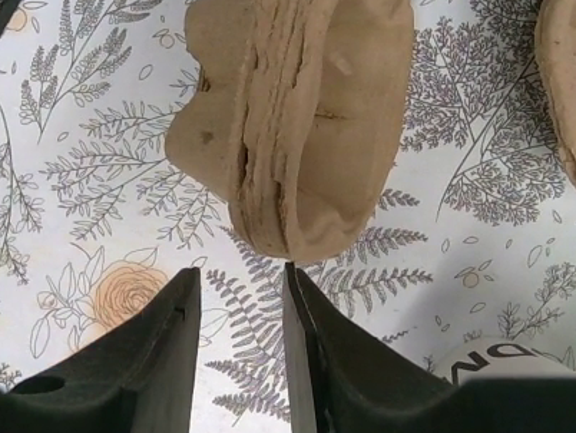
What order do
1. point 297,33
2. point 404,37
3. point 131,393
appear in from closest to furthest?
1. point 131,393
2. point 297,33
3. point 404,37

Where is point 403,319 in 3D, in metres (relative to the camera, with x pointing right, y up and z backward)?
(0.055, -0.049, -0.275)

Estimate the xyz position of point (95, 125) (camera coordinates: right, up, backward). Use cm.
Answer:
(-8.6, 4.1, -24.6)

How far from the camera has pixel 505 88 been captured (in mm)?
261

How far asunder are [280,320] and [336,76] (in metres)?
0.115

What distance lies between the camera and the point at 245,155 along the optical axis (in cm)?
16.6

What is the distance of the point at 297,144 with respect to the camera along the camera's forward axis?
0.509 ft

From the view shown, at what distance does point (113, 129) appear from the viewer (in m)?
0.247

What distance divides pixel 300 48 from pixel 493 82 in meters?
0.140

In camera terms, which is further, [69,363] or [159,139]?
[159,139]

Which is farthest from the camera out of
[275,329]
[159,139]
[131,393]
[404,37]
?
[275,329]

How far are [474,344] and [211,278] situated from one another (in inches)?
5.01

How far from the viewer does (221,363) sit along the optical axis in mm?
270

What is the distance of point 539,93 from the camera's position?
0.861 ft

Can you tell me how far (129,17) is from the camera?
0.240m

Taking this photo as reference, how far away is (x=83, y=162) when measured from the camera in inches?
9.77

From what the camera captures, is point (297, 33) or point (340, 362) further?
point (297, 33)

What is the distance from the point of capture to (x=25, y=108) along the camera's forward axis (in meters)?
0.242

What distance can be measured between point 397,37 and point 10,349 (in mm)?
224

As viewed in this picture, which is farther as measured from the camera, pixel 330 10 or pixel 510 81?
pixel 510 81

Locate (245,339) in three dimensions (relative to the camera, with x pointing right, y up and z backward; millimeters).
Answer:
(-20, -58, -269)

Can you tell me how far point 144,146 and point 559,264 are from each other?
203 mm

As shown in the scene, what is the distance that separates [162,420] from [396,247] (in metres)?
0.198
